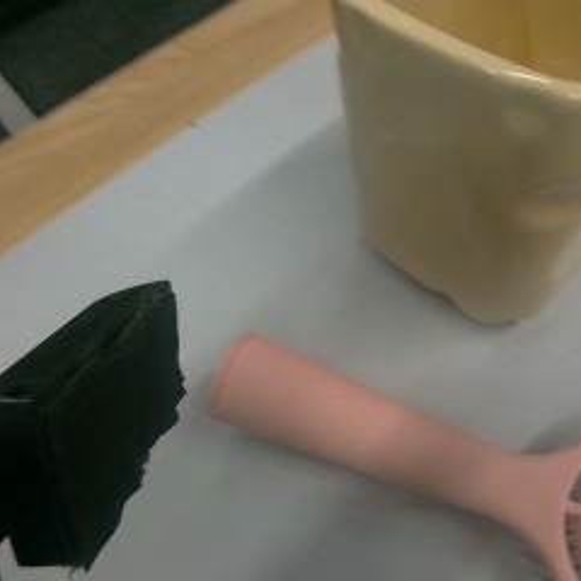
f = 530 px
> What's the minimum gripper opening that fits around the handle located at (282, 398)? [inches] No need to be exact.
1 in
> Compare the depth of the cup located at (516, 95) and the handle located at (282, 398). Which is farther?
The handle
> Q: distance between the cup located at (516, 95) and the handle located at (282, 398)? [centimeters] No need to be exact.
10 cm
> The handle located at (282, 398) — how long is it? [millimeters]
85 mm
